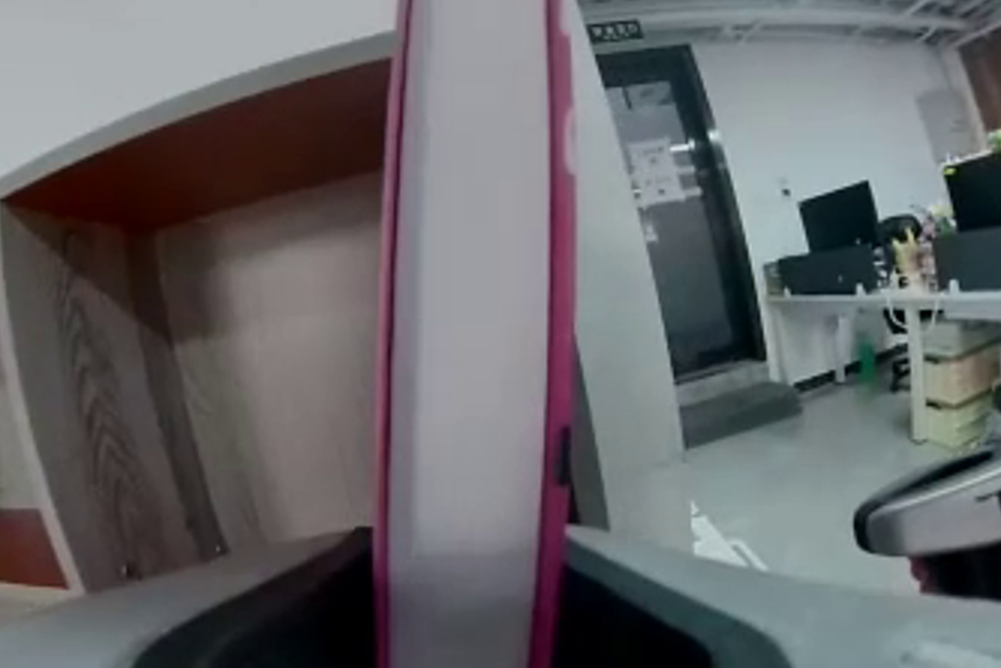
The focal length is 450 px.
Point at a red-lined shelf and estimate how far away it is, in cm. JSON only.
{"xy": [91, 302], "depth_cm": 22.5}
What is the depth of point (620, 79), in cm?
307.4
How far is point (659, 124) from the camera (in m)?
3.060
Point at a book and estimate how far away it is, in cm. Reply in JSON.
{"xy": [479, 452], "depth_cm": 7.9}
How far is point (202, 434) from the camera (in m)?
0.297
